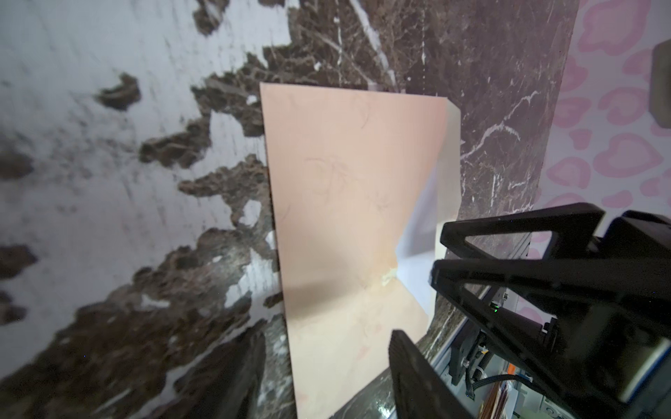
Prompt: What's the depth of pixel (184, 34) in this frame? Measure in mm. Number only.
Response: 63

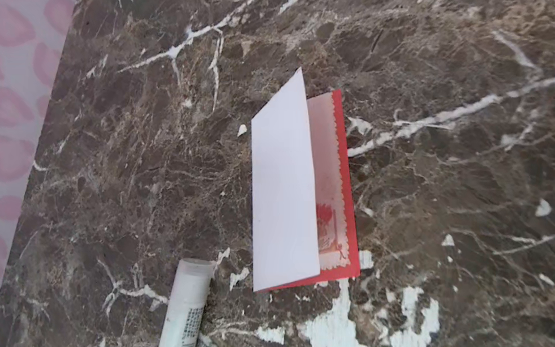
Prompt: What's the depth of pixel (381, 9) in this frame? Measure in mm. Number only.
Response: 262

